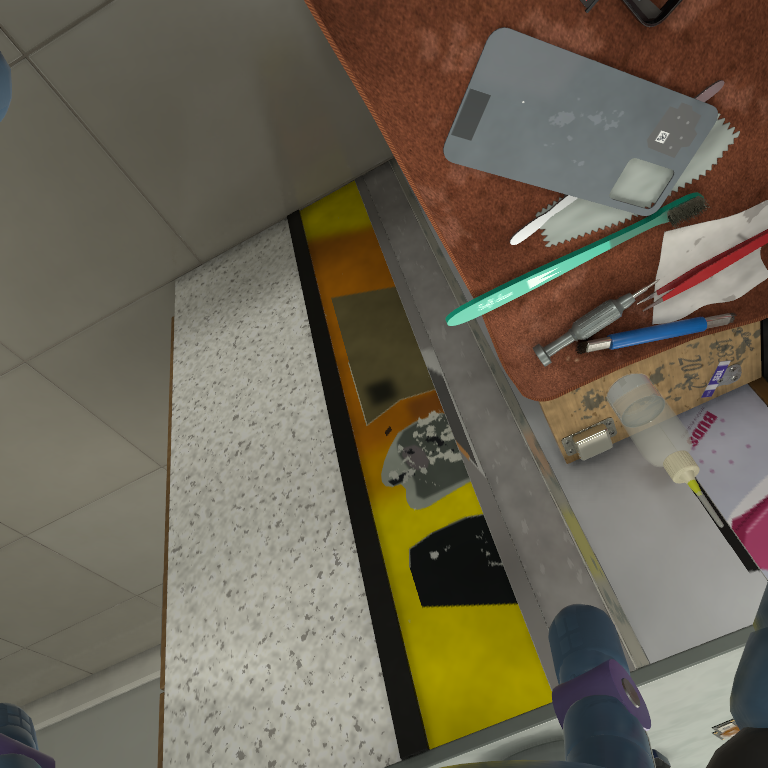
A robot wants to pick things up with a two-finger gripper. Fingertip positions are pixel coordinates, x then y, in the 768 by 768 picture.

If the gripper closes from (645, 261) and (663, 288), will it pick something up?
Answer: No

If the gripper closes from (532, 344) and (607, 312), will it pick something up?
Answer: No

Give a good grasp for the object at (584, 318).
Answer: [[559, 302], [578, 353]]

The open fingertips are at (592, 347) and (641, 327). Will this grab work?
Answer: No

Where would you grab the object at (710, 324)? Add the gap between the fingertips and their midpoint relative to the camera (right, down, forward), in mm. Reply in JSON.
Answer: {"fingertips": [[650, 343], [658, 312]], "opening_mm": 31, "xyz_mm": [212, -44, 512]}

